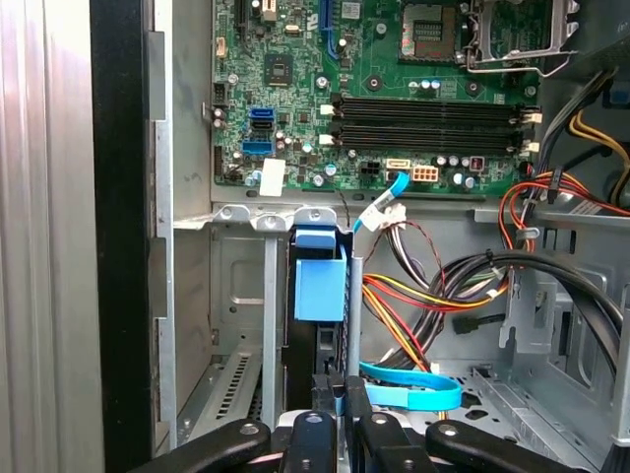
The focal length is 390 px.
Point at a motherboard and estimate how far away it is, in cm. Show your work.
Pixel: (359, 93)
Endpoints: (213, 98), (535, 98)
Apparent span = 535 - 213 = 322 px
Physical span ≈ 24.3 cm
Depth = focal length × physical span / apparent span = 390 × 24.3 / 322 = 29.4 cm
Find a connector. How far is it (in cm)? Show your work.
Pixel: (423, 172)
Endpoints: (412, 173), (438, 173)
Apparent span = 438 - 412 = 26 px
Physical span ≈ 1.9 cm
Depth = focal length × physical span / apparent span = 390 × 1.9 / 26 = 28.5 cm
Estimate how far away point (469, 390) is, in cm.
30.0
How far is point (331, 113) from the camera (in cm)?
27.5
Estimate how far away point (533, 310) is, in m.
0.27
